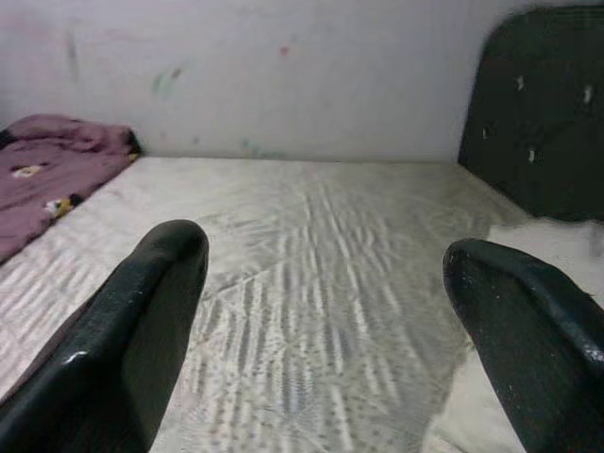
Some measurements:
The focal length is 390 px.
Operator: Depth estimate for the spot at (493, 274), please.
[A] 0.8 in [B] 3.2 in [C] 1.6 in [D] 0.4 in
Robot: [B] 3.2 in
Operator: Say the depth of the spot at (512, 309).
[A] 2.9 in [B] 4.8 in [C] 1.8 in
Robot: [A] 2.9 in
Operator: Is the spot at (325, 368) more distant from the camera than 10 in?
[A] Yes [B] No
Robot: [A] Yes
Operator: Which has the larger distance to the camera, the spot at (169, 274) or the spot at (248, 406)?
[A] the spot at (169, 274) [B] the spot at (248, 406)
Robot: [B] the spot at (248, 406)
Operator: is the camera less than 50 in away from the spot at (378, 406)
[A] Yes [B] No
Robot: [A] Yes
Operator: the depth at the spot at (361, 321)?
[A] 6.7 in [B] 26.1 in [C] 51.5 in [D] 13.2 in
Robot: [B] 26.1 in
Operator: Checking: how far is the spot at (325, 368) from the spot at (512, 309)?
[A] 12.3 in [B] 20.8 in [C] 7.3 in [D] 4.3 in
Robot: [B] 20.8 in
